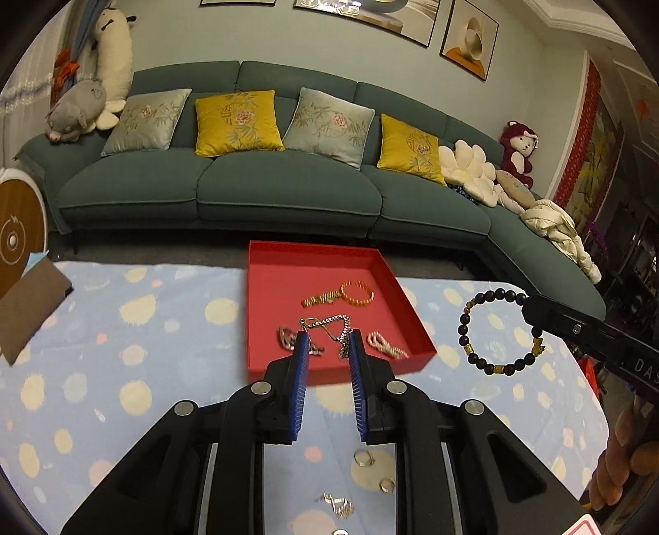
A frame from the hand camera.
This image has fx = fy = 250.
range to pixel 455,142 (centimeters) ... 150.3
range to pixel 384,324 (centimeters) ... 39.9
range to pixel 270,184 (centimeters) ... 84.3
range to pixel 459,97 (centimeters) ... 138.8
